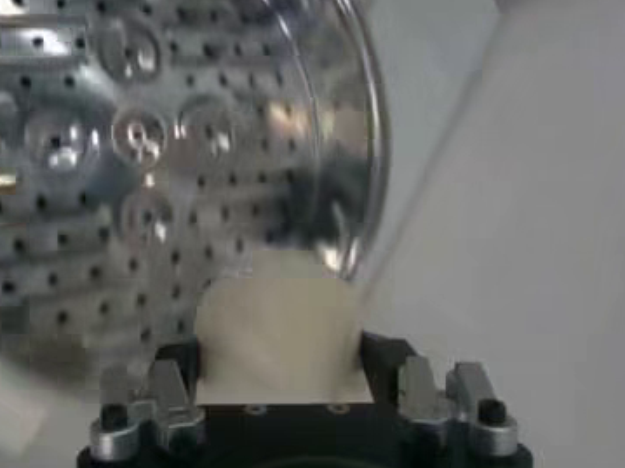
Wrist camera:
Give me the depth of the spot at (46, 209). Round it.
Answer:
I'd estimate 32cm.
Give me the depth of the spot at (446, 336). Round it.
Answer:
I'd estimate 57cm.
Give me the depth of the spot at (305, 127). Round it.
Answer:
I'd estimate 42cm.
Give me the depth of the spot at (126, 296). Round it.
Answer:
I'd estimate 35cm.
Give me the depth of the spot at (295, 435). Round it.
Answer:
I'd estimate 16cm.
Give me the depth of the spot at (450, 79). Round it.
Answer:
I'd estimate 76cm.
